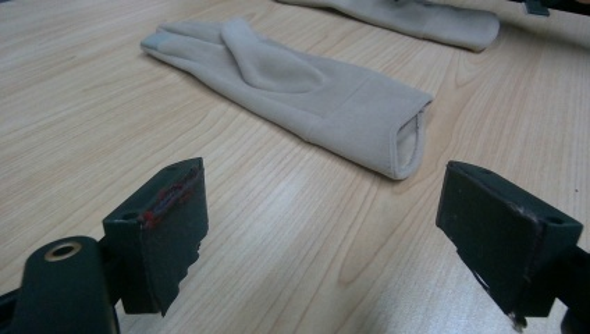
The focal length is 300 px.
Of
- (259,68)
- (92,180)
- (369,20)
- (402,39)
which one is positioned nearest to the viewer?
(92,180)

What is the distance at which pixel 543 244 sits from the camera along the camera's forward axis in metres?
0.06

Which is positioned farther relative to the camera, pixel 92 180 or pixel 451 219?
pixel 92 180

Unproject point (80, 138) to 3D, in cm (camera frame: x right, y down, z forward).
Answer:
(-13.3, -1.8, 18.5)

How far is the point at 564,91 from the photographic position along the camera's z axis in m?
0.23

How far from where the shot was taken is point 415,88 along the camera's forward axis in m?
0.22

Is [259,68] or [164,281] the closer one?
[164,281]

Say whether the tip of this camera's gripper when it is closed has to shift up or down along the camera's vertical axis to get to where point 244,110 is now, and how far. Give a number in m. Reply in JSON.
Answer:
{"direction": "up", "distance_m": 0.046}

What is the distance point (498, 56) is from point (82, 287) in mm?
332

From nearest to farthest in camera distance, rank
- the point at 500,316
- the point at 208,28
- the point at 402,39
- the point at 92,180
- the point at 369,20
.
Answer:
the point at 500,316 < the point at 92,180 < the point at 208,28 < the point at 402,39 < the point at 369,20

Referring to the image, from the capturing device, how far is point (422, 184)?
164 mm

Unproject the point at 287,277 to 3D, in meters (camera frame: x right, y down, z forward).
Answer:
(-0.003, 0.047, 0.127)

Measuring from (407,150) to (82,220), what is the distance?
178 millimetres

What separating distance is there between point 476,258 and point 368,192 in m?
0.08

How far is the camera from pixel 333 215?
150mm

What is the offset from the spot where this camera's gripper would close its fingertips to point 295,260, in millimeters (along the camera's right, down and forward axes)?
(-9, 34, 19)

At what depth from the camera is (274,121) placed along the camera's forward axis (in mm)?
198

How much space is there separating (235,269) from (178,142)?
0.09 m

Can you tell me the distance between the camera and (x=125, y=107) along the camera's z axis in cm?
20.8

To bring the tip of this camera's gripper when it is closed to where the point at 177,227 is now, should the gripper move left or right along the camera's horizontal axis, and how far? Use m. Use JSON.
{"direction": "left", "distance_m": 0.040}

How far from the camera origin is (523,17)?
333mm

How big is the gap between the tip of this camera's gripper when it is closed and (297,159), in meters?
0.06

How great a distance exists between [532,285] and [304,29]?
29.1 cm

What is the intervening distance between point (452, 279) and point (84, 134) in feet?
0.72

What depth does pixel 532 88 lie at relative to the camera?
0.23m

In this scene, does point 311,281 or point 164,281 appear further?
point 311,281

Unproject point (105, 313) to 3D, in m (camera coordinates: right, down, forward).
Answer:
(-0.030, 0.023, 0.048)
